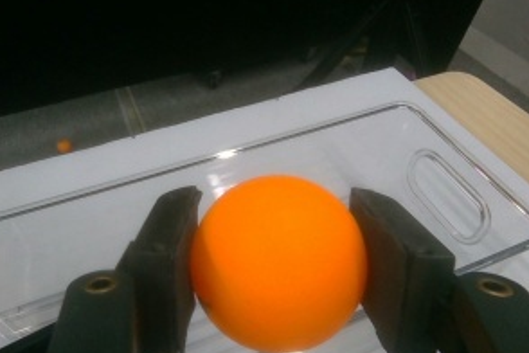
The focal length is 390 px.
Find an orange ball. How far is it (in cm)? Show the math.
Location: (277, 258)
Opposite edges: (202, 302), (355, 225)
Size in pixels = √((355 - 202)² + (302 - 225)²) = 171 px
Physical size ≈ 3.6 cm
Distance = focal length × physical size / size in pixels = 390 × 3.6 / 171 = 8.2 cm
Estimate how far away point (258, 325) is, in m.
0.076
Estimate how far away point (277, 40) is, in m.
1.319
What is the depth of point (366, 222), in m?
0.086
